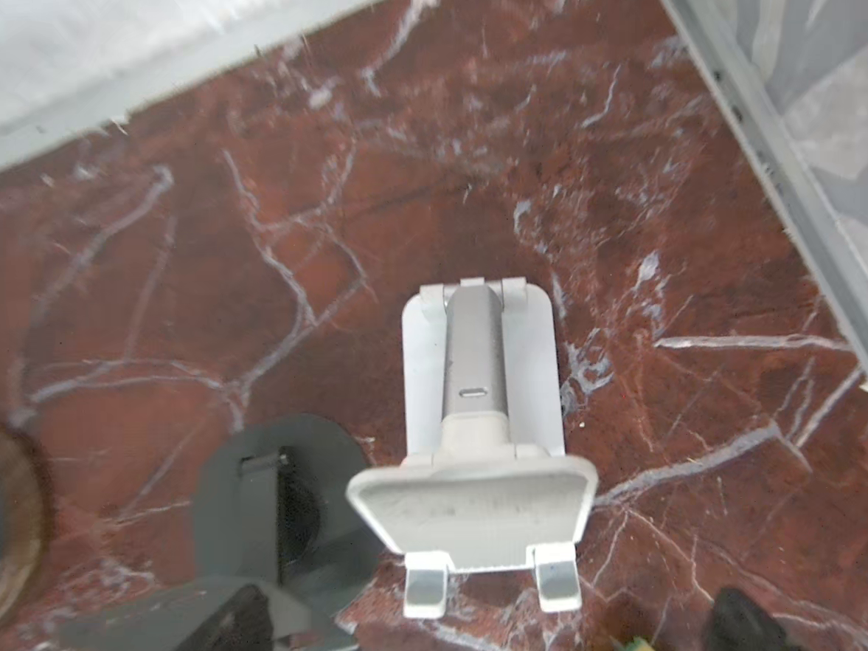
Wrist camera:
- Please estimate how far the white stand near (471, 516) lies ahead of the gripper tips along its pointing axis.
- 4.3 centimetres forward.
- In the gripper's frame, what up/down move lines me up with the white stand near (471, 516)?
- 2.3 centimetres down.
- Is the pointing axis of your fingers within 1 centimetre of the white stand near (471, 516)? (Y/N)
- N
